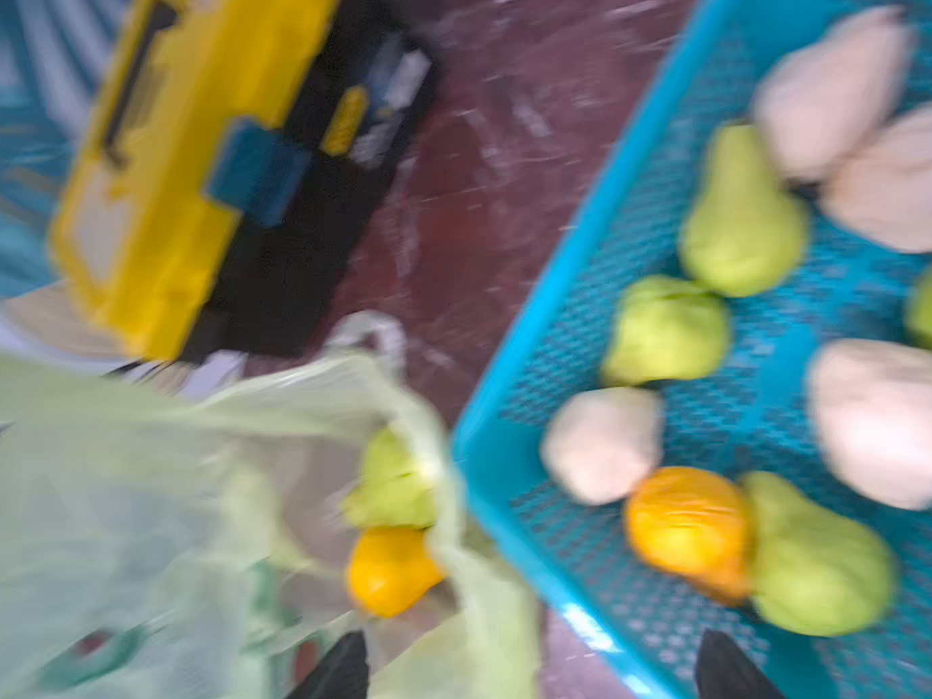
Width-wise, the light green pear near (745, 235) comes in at 6.5 cm.
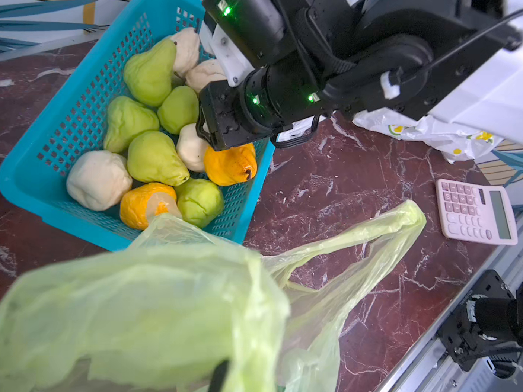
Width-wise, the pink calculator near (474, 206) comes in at 15.7 cm.
